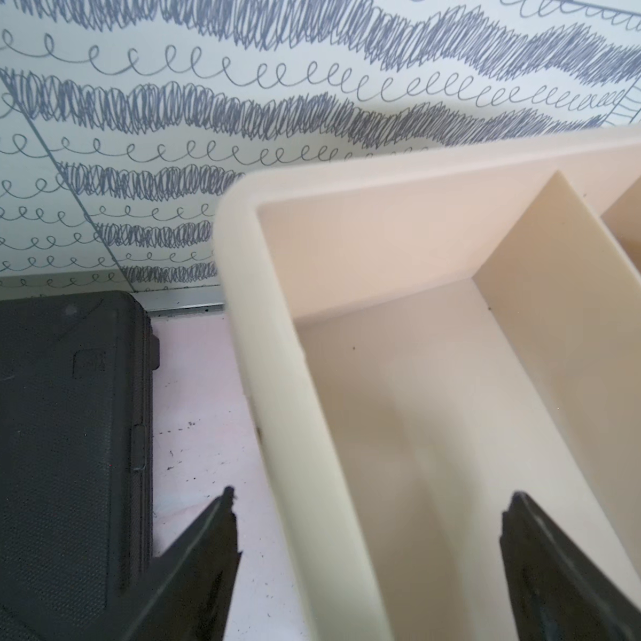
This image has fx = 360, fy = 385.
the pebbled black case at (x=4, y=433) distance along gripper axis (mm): 104
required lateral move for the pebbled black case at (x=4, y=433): left
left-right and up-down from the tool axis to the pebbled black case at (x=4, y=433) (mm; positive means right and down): [-227, 75]
